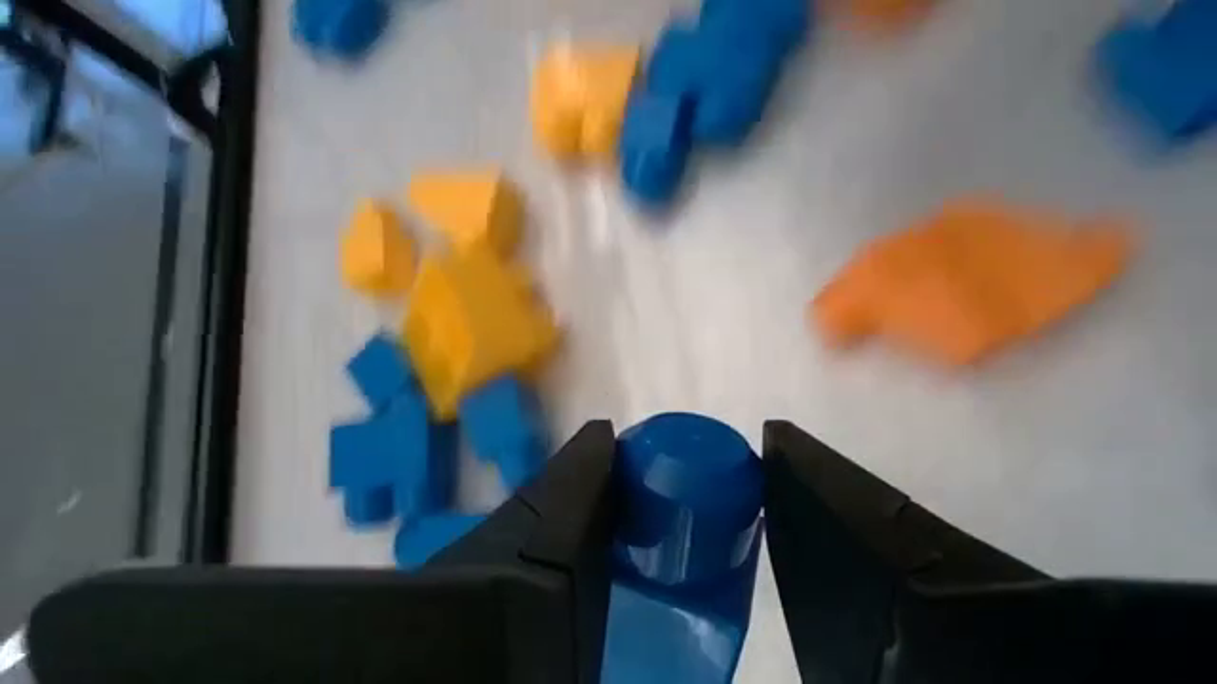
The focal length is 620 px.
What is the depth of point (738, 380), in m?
0.31
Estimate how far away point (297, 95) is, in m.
0.48
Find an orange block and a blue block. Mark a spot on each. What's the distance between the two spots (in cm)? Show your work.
Orange block: at (957, 285), depth ≈ 25.6 cm
Blue block: at (501, 409), depth ≈ 30.7 cm
Gap across the image ≈ 20.8 cm
Depth gap = 30.7 - 25.6 = 5.1 cm
Total distance = sqrt(gap across the image^2 + depth gap^2) = sqrt(20.8^2 + 5.1^2) = 21.4 cm
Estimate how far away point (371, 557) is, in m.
0.35
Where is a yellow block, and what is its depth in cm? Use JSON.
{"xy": [480, 331], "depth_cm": 30.3}
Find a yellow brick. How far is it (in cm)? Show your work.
Position in the image: (466, 200)
Edges: (417, 212), (521, 212)
Apparent size = 521 - 417 = 104 px
Actual size ≈ 6.1 cm
Distance = focal length * actual size / apparent size = 620 * 6.1 / 104 = 36.4 cm
